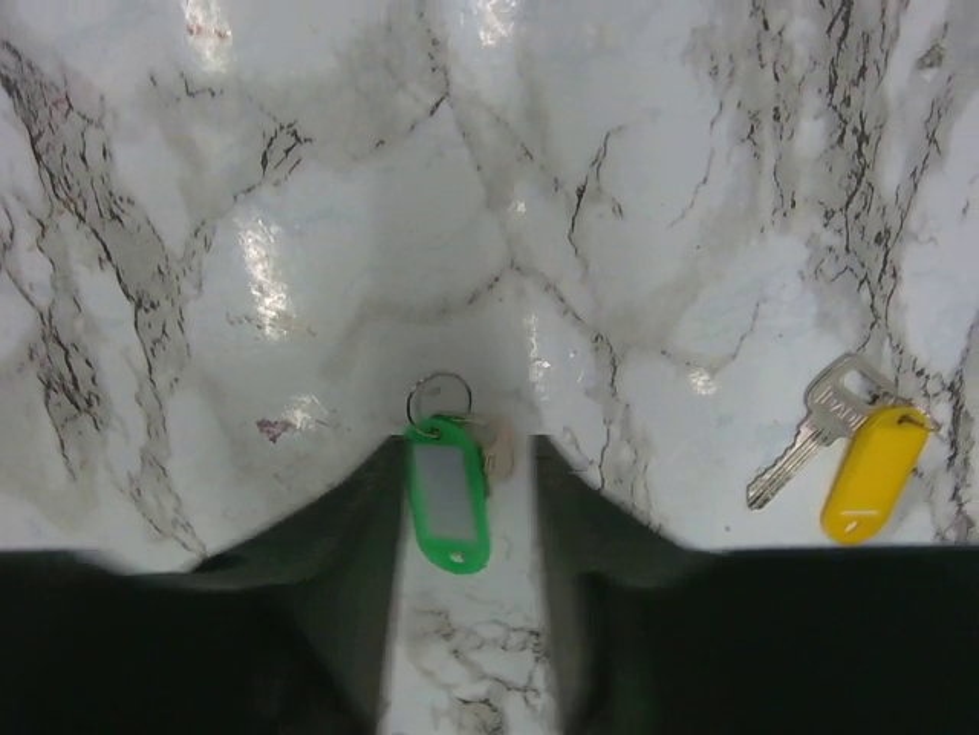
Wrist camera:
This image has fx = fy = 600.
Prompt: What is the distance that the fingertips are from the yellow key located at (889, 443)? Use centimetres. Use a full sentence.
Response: Right now, the yellow key located at (889, 443) is 12 centimeters from the gripper tips.

